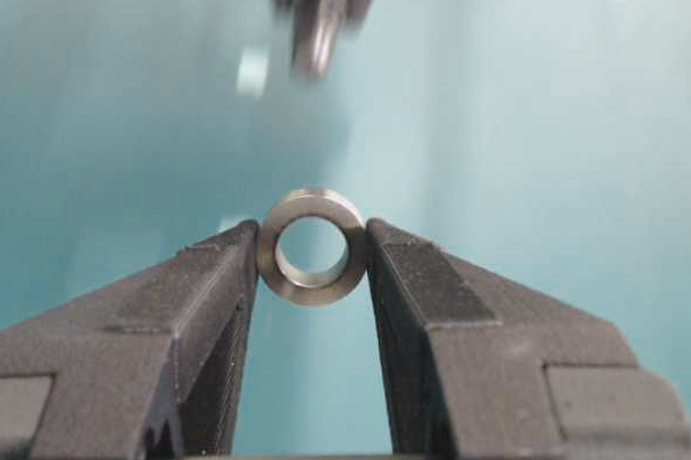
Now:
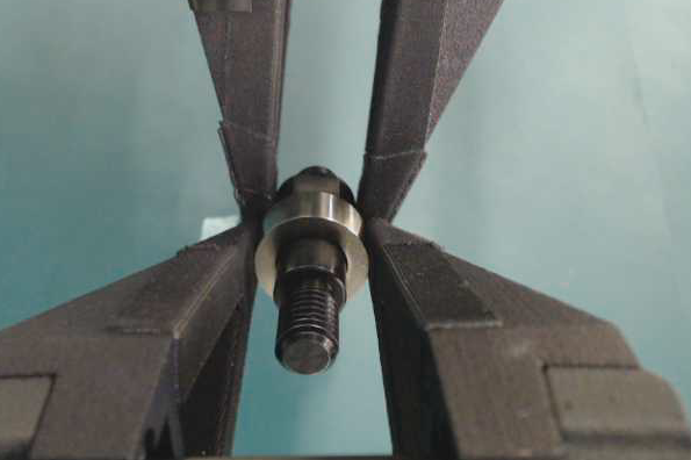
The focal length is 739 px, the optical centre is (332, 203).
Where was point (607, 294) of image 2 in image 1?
[560, 159]
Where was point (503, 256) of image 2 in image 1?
[475, 127]
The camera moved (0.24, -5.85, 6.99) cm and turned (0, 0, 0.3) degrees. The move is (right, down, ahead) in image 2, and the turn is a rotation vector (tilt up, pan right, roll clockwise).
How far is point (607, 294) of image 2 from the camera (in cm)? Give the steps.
In image 1: (560, 159)
Lens distortion: small
With the camera's turn undone = (560, 159) rotated by (0, 0, -0.3) degrees = (560, 158)
Shift in y = 158 - 294 = -136 px
Pixels from centre = 158 - 203 = -45 px
Depth = (focal length × move down - pixels from centre × move ahead) / shift = (739 × (-5.85) - (-45) × 6.99) / (-136) = (-4323.15 - (-314.55)) / (-136) = -4008.6 / (-136) = 29.5 cm
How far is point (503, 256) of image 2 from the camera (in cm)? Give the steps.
In image 1: (475, 127)
Lens distortion: small
With the camera's turn undone = (475, 127) rotated by (0, 0, -0.3) degrees = (475, 126)
Shift in y = 126 - 256 = -130 px
Pixels from centre = 126 - 203 = -77 px
Depth = (focal length × move down - pixels from centre × move ahead) / shift = (739 × (-5.85) - (-77) × 6.99) / (-130) = (-4323.15 - (-538.23)) / (-130) = -3784.92 / (-130) = 29.1 cm
